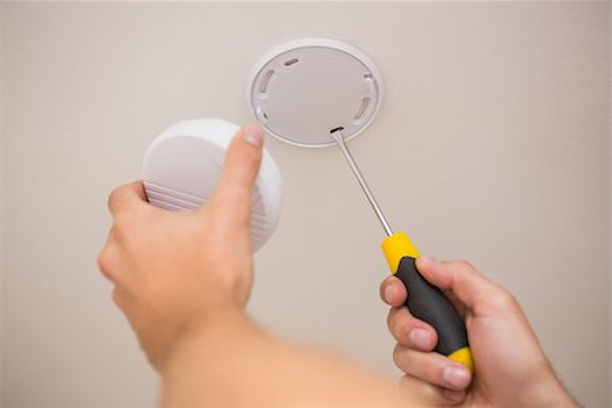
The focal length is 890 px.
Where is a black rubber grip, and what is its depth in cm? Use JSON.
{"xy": [433, 308], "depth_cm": 63.9}
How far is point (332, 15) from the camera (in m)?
0.650
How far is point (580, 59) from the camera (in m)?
0.679
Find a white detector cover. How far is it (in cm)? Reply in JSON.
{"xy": [201, 170], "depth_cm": 59.1}
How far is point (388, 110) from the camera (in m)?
0.695
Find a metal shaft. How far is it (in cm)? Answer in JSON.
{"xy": [361, 178], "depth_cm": 68.7}
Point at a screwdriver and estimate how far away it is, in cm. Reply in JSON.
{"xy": [412, 280], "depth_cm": 64.6}
